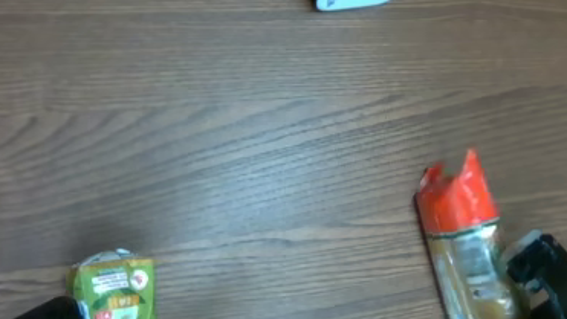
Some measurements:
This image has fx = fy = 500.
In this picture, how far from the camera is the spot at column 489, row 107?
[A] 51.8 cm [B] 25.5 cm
A
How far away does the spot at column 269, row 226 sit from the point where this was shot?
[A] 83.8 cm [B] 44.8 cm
B
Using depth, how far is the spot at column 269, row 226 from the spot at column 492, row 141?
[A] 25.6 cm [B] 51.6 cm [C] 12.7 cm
A
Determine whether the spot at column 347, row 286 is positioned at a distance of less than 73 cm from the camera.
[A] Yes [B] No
A
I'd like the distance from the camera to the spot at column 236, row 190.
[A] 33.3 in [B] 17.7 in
B
